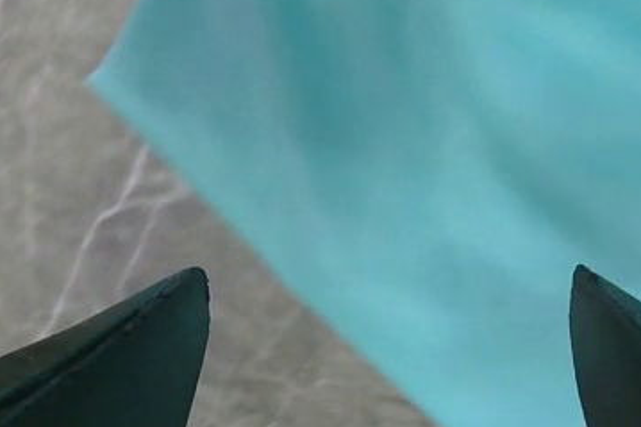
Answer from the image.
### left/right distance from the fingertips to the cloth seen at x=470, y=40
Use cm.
2.4 cm right

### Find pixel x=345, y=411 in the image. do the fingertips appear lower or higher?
higher

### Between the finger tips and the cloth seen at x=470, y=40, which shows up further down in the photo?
the finger tips

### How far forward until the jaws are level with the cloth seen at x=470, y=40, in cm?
10.4 cm

